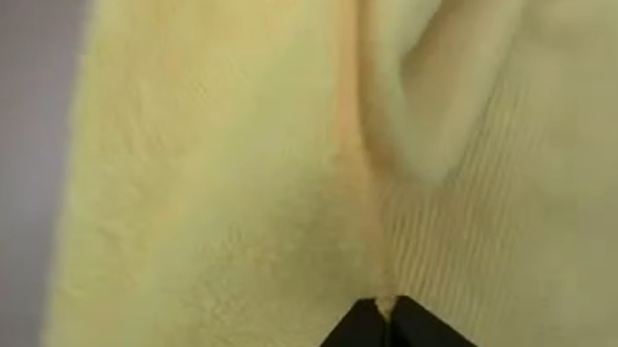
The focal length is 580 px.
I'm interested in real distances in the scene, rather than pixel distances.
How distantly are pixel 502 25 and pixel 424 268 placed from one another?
0.058 meters

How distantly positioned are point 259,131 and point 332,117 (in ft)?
0.060

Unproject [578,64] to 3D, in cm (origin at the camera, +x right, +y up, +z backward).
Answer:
(6.0, 2.4, -12.8)

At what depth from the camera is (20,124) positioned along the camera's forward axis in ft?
0.545

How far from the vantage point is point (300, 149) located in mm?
135

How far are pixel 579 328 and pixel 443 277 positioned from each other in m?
0.033

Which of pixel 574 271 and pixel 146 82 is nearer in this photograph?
pixel 574 271

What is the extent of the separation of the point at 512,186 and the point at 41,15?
13.3 cm

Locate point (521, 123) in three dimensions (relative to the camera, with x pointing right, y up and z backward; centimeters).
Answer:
(4.8, 1.1, -13.0)

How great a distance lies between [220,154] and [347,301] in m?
0.048

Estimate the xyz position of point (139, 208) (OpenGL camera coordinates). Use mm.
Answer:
(-44, -9, -149)

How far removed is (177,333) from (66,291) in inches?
1.37

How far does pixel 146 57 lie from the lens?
0.151m

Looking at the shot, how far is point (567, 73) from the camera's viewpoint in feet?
0.423

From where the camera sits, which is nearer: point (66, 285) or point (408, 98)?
point (408, 98)

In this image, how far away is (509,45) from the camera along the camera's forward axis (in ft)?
0.429

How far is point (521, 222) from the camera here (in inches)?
5.16

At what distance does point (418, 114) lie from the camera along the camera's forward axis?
133mm

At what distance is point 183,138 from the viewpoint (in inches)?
5.77

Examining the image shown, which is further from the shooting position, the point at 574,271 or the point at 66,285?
the point at 66,285

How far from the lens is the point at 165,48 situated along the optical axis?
149 mm
